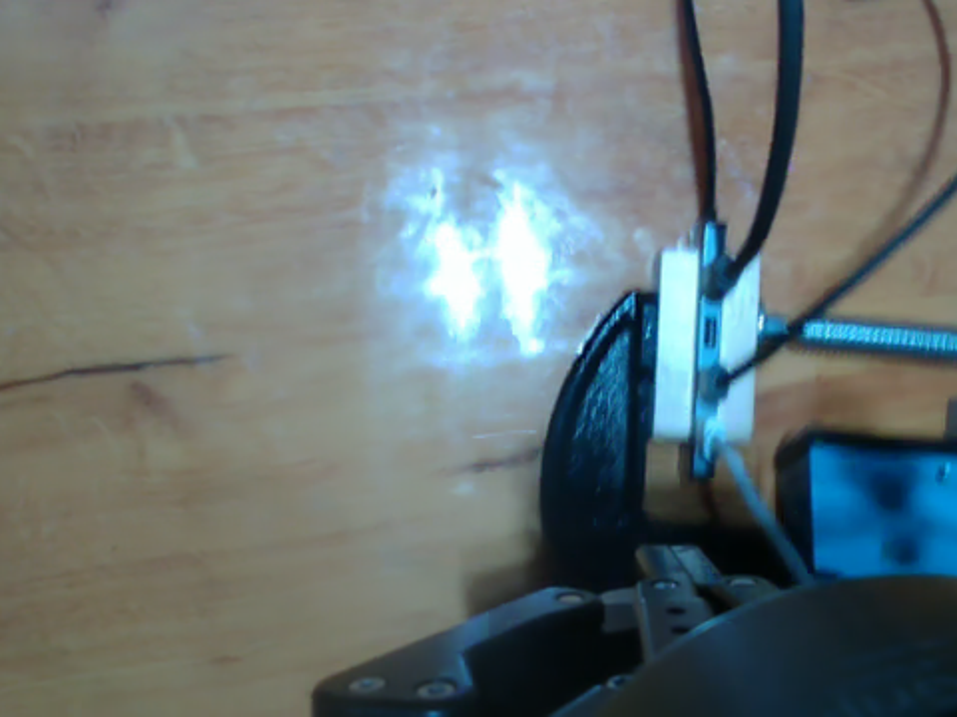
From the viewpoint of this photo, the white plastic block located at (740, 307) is 34.8 centimeters away.
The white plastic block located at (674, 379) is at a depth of 35.1 centimeters.
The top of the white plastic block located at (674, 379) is 2.7 centimeters above the table.
